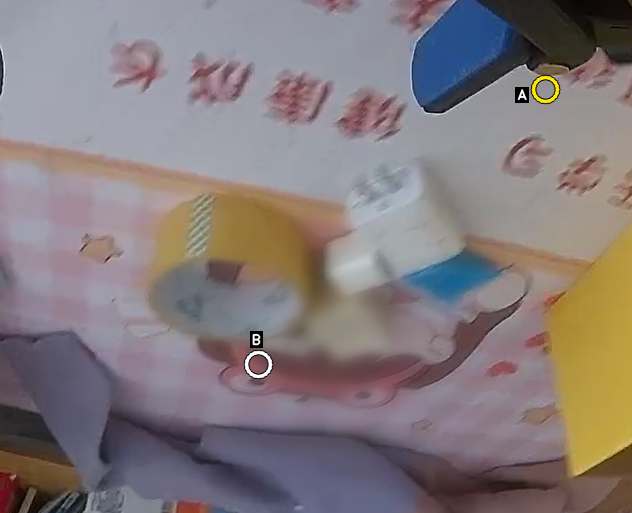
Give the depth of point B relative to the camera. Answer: 0.484 metres.
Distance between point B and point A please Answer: 0.296 metres.
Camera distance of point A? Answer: 0.289 metres.
